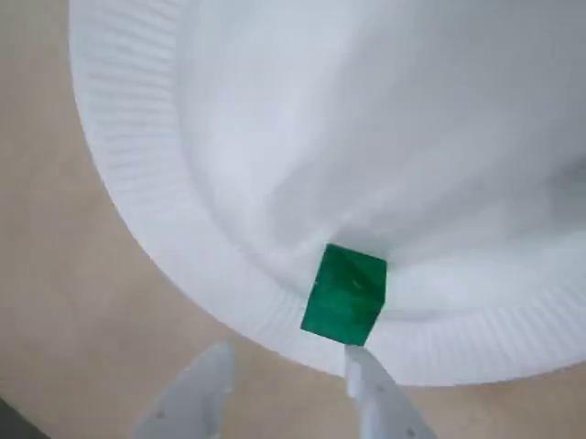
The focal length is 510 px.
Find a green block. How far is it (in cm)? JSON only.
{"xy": [346, 297], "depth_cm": 14.9}
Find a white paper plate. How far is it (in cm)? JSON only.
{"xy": [198, 93], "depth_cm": 13.7}
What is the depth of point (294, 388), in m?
0.237
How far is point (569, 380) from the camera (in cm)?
19.6
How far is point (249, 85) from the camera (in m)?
0.136
